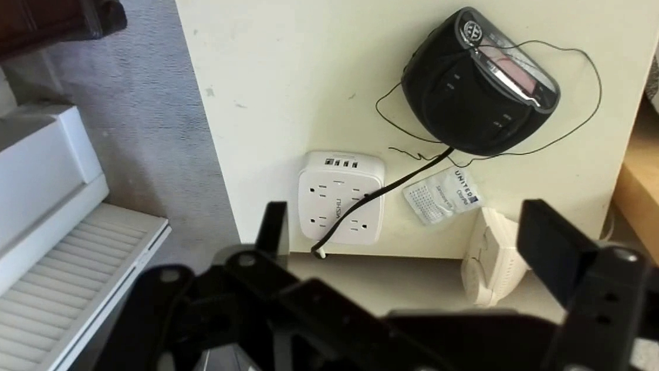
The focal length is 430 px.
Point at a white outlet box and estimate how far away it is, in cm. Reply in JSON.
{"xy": [325, 181], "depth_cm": 48.3}
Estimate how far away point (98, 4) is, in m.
1.11
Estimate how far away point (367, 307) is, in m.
0.56
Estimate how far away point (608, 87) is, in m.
0.42
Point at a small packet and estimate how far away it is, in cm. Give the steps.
Pixel: (445, 197)
Edges: (412, 209), (473, 183)
Size in the image = sqrt((473 - 412)^2 + (209 - 183)^2) = 66 px
True size: about 7.8 cm
Distance = focal length * true size / size in the image = 430 * 7.8 / 66 = 50.8 cm
